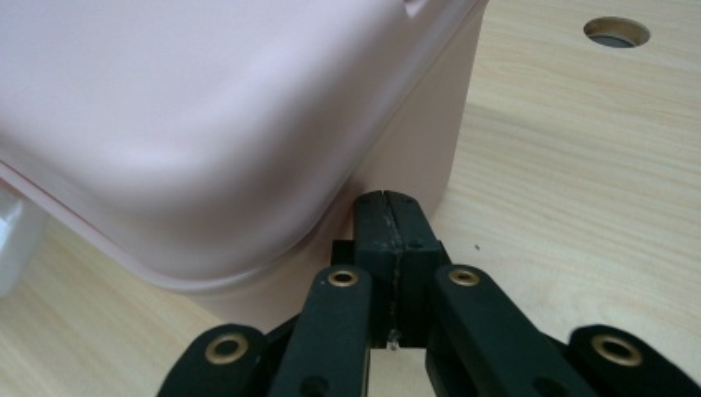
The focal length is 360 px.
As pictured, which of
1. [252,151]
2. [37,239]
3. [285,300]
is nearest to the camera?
[252,151]

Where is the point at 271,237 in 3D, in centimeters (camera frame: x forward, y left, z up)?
(7.7, 1.7, -0.8)

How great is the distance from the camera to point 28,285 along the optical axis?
220 mm

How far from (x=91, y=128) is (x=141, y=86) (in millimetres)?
13

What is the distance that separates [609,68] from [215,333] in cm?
34.0

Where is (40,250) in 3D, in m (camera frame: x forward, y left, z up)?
(0.235, 0.203, -0.035)

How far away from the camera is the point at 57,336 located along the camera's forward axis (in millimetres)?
198

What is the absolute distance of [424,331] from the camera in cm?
8.0

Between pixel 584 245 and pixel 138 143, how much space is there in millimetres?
217

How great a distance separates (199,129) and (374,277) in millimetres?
47

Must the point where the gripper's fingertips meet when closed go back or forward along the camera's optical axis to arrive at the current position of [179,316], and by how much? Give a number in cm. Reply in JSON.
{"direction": "forward", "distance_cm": 8.5}

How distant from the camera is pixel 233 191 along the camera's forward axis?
0.067m

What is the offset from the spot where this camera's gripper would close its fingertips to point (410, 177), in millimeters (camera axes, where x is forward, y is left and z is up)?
(52, -19, 16)

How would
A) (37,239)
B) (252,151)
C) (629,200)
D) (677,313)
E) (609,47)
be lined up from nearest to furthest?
(252,151) → (677,313) → (629,200) → (37,239) → (609,47)

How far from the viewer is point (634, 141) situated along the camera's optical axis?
23.6 centimetres

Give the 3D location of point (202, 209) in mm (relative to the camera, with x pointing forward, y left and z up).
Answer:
(67, 28, -2)

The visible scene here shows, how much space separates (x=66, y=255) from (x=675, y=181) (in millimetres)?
382

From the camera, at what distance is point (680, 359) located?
0.161 m

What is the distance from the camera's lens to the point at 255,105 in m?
0.069

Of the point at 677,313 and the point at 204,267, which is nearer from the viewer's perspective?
the point at 204,267

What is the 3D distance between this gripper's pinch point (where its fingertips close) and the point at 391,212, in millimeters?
16

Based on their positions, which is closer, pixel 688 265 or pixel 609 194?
pixel 688 265

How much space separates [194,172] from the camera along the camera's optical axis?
0.065 m

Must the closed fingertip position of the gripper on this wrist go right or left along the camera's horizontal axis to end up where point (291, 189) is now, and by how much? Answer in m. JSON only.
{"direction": "left", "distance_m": 0.021}

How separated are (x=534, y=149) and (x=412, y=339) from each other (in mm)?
205

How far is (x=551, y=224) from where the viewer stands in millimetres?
207
